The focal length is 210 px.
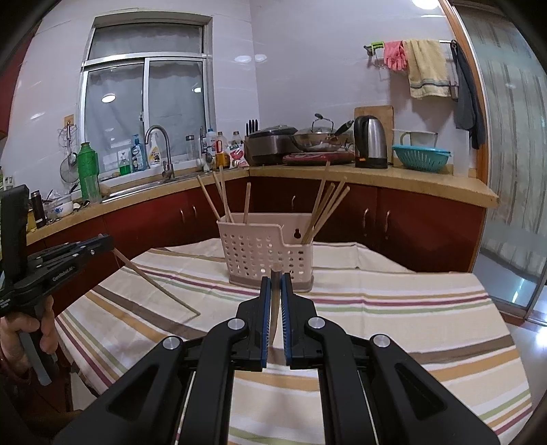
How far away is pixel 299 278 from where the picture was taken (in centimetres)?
39.8

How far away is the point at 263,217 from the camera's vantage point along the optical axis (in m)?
0.44

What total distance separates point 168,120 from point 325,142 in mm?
1271

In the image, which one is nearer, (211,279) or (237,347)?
(237,347)

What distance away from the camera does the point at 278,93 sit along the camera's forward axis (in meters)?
1.52

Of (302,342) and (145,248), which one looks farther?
(145,248)

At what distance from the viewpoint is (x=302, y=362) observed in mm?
61

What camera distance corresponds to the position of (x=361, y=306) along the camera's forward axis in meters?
0.34

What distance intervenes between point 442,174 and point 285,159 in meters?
0.79

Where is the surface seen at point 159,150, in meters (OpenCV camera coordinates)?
(-0.826, -0.526, 1.302)

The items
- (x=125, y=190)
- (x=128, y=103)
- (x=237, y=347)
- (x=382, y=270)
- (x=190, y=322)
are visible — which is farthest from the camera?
(x=128, y=103)

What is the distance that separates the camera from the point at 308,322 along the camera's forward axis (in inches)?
2.92

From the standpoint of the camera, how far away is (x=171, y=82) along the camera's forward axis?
1.34 m

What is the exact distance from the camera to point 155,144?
1.27 meters

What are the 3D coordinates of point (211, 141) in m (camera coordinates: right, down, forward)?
(-0.449, -0.593, 1.403)

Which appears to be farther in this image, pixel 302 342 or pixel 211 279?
pixel 211 279

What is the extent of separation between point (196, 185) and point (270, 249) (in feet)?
2.28

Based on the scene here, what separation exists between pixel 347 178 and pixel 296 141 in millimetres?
487

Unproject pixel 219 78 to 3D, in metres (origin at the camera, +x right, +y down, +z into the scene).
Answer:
(-0.454, -1.215, 1.423)

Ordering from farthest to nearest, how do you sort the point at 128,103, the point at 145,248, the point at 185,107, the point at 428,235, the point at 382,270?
the point at 185,107 > the point at 128,103 > the point at 145,248 > the point at 428,235 > the point at 382,270

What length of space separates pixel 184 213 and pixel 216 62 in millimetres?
1393

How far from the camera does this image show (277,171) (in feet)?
3.19

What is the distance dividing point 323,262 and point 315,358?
0.47m
